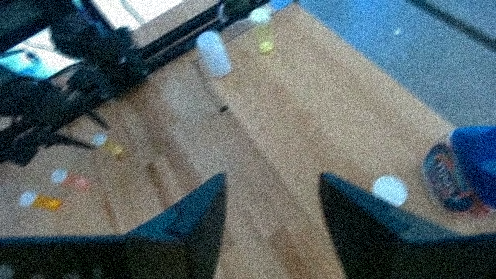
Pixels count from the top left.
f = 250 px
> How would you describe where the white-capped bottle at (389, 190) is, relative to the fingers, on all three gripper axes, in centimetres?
right: 10.4, down: 5.8, forward: 8.6
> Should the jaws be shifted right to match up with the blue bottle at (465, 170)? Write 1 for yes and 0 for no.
1
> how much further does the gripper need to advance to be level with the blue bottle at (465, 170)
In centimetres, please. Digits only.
8.0
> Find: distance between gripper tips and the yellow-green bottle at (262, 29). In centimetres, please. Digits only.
28.1
